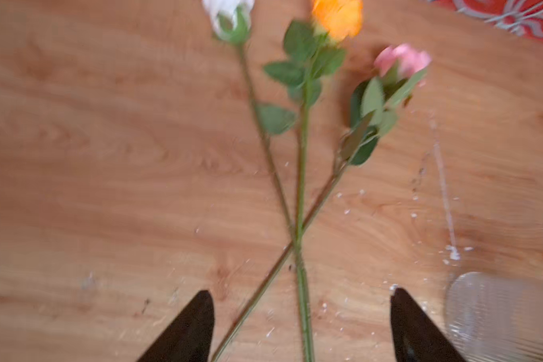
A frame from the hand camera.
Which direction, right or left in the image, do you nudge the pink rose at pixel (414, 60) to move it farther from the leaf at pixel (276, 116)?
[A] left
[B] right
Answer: [B]
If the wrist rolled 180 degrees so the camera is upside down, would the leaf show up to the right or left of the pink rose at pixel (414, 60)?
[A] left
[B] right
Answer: [B]
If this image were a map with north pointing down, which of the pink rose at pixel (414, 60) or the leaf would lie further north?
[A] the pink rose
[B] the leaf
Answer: [B]
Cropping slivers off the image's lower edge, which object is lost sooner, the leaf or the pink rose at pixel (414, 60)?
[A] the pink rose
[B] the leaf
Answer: [B]
